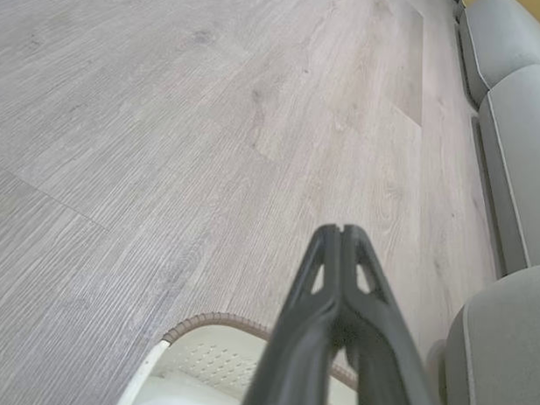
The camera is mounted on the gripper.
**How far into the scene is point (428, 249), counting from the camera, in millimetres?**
955 millimetres

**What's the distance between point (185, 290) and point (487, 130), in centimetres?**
131.6 centimetres

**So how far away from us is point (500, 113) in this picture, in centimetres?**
143.8 centimetres

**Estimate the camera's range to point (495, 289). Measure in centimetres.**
66.9 centimetres

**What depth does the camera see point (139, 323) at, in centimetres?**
54.9 centimetres

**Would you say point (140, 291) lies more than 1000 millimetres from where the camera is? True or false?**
False

